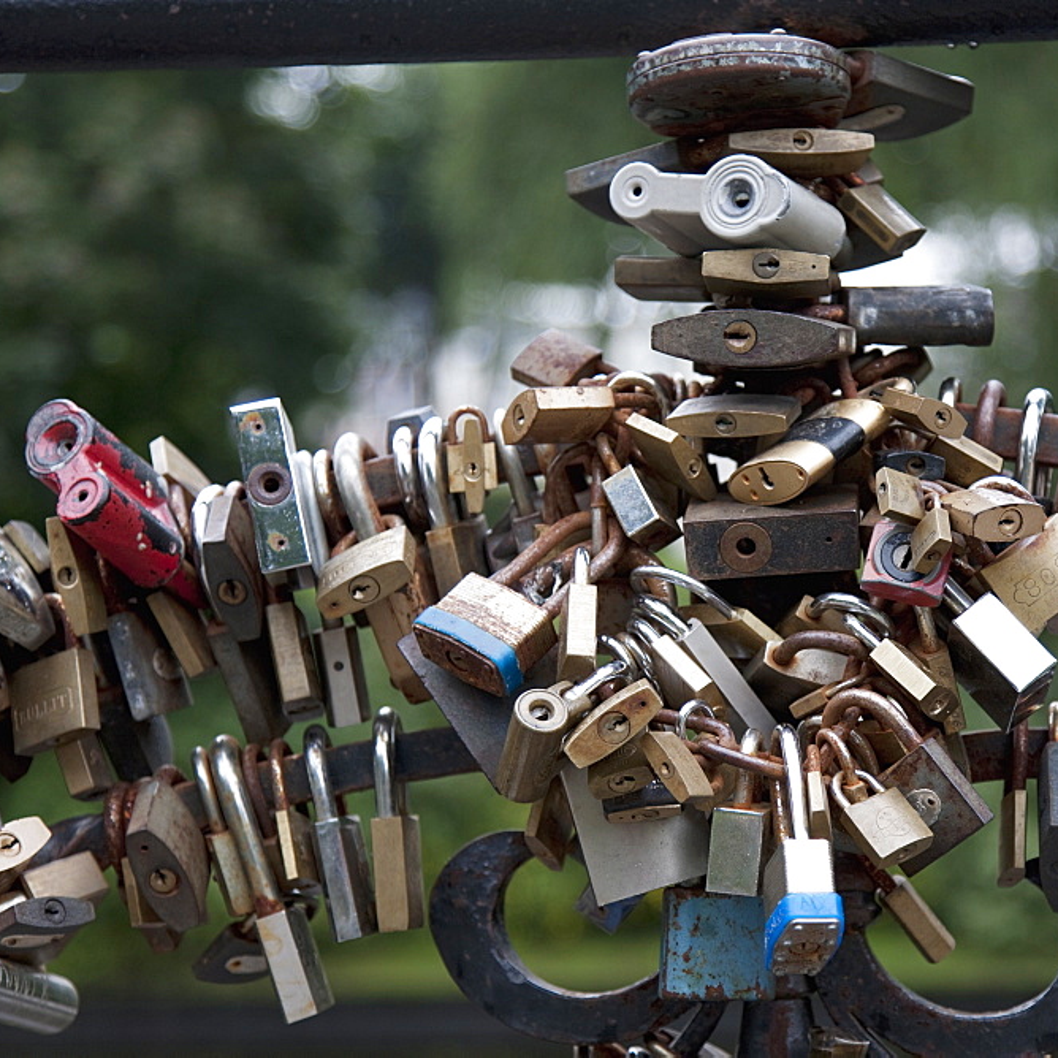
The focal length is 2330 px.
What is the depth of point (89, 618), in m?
0.747
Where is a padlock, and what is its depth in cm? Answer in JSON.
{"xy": [270, 906], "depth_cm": 75.4}
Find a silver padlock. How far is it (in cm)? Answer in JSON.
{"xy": [338, 848], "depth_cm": 74.6}
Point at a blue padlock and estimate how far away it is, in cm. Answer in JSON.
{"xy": [800, 882], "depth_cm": 65.1}
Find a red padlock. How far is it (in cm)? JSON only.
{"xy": [110, 498], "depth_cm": 71.8}
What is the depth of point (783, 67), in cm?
70.5
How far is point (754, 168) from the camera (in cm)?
70.6
